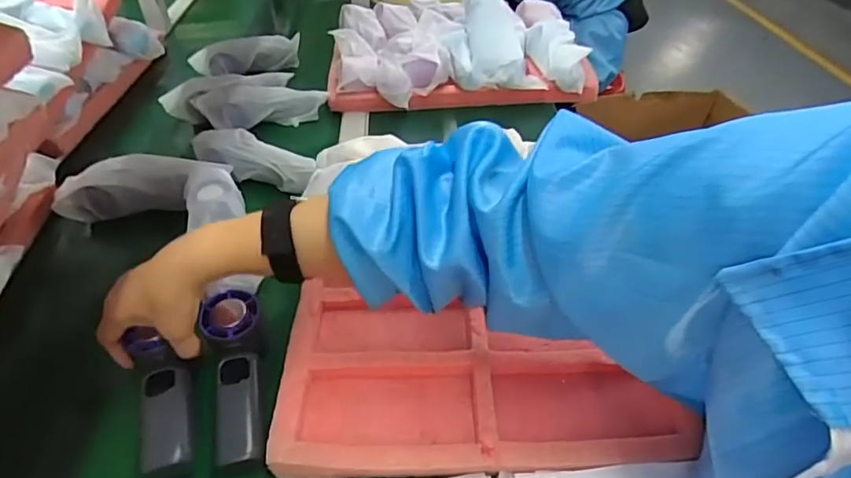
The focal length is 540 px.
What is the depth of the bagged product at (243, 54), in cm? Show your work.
Edge pixels: (187, 61), (298, 49)
Physical span: about 20.1 cm
Apparent span = sqrt((298 - 187)^2 + (61 - 49)^2) = 112 px
Distance from the camera = focal length * physical span / apparent span = 540 * 20.1 / 112 = 96.9 cm
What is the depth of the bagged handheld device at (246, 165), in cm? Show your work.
Edge pixels: (195, 136), (307, 184)
Physical span: about 16.0 cm
Apparent span = sqrt((307 - 195)^2 + (184 - 136)^2) = 122 px
Distance from the camera = focal length * physical span / apparent span = 540 * 16.0 / 122 = 70.8 cm
